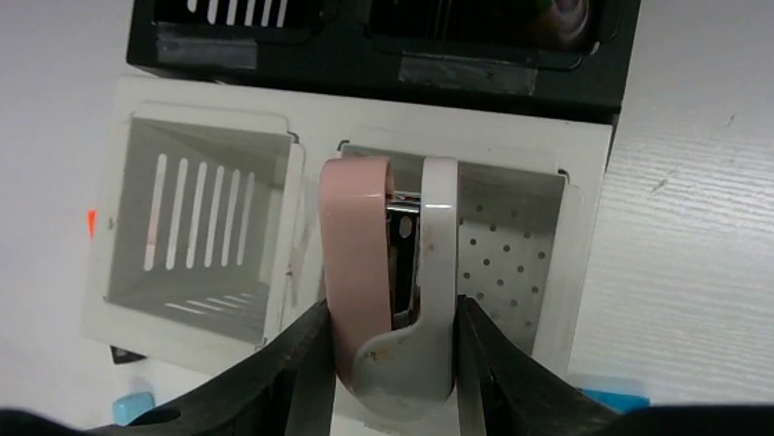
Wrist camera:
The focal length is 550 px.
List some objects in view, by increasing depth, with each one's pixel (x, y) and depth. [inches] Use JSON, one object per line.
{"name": "white plastic basket", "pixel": [530, 187], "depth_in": 7.3}
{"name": "black plastic object", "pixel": [119, 356], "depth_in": 14.2}

